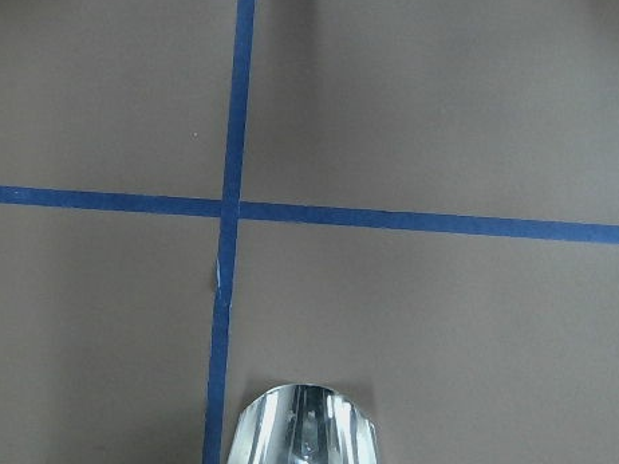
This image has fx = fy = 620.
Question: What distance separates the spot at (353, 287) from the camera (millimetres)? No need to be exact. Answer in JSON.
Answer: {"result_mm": 346}

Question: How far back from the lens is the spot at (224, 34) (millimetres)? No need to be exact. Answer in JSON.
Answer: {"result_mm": 353}

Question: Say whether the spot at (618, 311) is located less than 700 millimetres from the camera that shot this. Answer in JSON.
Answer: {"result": true}

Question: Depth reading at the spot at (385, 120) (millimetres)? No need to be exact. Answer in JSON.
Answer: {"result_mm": 351}

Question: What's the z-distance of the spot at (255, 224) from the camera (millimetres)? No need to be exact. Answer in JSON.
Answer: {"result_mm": 347}

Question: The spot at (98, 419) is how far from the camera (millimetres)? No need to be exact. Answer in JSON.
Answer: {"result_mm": 341}

